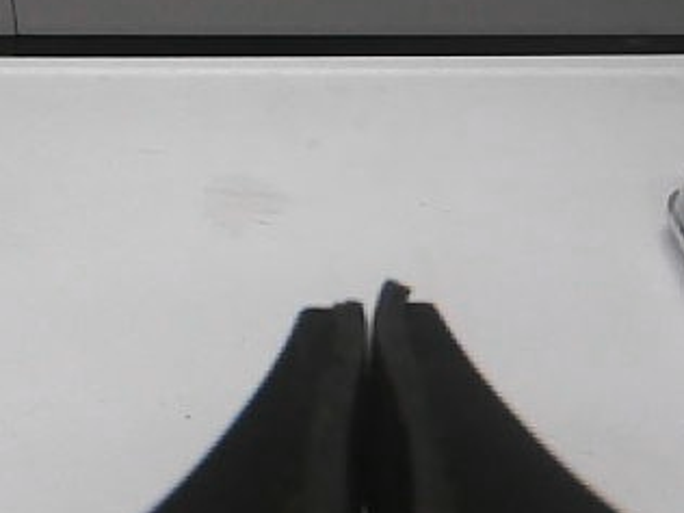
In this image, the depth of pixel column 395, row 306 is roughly 44.5 cm.
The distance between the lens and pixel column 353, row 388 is 9.7 cm.
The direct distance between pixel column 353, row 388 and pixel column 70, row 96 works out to 47.0 cm.
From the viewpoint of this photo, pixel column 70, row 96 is 53.7 cm away.
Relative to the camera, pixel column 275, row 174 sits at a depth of 50.3 cm.
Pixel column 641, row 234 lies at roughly 49.1 cm from the camera.
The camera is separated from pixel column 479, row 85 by 57.4 cm.
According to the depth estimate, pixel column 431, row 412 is 9.0 cm from the camera.
